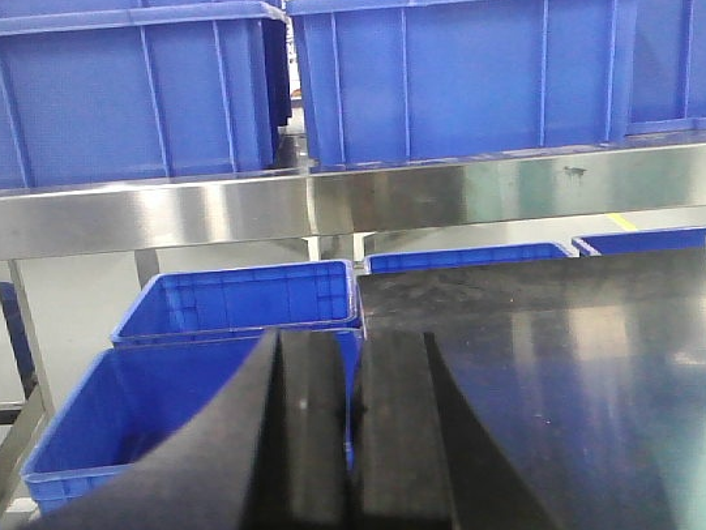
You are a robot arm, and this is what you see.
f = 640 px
am i right that pixel x=281, y=466 is further from camera than pixel x=231, y=59
(yes/no)
=> No.
am i right that pixel x=441, y=278 is further from camera than pixel x=512, y=501
(yes/no)
=> Yes.
How far would I have to move to get from pixel x=542, y=180 to pixel x=441, y=278 in a straight line? In meters, please. Round it.
=> 0.13
